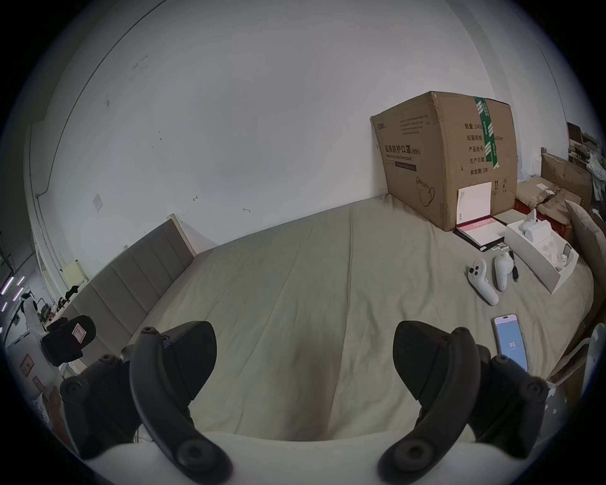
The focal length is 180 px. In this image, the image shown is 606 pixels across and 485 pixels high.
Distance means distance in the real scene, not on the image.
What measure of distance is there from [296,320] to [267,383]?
0.584ft

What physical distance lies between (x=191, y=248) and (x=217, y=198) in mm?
480

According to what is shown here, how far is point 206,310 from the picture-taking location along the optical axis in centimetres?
58.5

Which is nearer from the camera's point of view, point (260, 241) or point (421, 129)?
point (421, 129)

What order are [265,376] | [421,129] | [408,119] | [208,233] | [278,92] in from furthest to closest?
[208,233], [278,92], [408,119], [421,129], [265,376]

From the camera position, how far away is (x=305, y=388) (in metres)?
0.270

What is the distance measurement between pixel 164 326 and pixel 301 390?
0.657 metres

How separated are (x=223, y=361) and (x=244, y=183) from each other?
978 mm

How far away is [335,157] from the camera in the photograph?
38.39 inches

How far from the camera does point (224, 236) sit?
1.223 m

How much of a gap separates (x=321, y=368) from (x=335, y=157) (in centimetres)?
102.6

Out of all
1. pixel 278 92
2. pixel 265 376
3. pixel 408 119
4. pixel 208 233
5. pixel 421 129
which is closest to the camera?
pixel 265 376

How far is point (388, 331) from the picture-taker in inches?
12.77

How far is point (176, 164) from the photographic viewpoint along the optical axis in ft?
3.184

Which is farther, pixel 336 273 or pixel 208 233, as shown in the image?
pixel 208 233

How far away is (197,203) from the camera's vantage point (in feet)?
3.638

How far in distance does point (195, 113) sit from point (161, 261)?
0.977 metres

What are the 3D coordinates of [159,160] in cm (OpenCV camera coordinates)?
(-104.8, -60.3, 94.3)

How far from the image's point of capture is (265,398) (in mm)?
267

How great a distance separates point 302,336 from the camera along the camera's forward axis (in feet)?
1.270

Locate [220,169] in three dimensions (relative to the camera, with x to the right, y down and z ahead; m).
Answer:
(-0.524, -0.466, 1.009)

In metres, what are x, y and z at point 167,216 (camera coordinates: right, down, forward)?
(-1.072, -0.211, 1.144)
